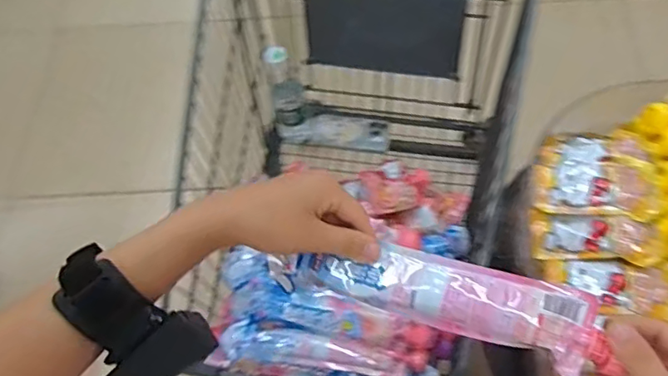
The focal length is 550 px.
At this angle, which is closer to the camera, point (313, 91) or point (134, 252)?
point (134, 252)

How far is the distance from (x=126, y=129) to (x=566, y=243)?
1.909 meters

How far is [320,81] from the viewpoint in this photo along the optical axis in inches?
40.51

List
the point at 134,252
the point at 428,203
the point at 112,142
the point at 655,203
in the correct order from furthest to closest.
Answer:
the point at 112,142 > the point at 428,203 > the point at 655,203 > the point at 134,252

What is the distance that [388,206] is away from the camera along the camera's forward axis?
88.8cm

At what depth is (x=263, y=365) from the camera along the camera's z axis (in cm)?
71.9

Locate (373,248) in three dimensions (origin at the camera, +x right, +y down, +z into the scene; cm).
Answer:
(2.8, 4.3, 38.8)

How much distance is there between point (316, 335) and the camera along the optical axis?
2.345ft

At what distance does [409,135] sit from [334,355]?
1.593 feet

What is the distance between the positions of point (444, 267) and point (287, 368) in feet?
1.353

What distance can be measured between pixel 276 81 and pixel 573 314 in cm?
76.6

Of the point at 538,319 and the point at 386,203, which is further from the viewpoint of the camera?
the point at 386,203

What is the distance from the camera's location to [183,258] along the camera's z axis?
0.359 m

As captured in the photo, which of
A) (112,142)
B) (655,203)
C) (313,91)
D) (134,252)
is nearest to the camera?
(134,252)

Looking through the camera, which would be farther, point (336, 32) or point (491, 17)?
point (336, 32)

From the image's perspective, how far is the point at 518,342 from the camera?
35.4 centimetres

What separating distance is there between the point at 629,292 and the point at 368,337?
33.9 centimetres

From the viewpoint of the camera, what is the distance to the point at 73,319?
0.332 meters

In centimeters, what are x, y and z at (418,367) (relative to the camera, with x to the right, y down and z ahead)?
(11.1, 23.5, 71.1)

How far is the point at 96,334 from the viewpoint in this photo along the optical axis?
34.1cm

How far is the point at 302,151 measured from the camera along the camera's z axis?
1.063m

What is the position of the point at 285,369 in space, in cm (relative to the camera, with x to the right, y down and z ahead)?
(-6.1, 23.5, 72.1)

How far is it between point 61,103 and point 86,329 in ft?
6.039
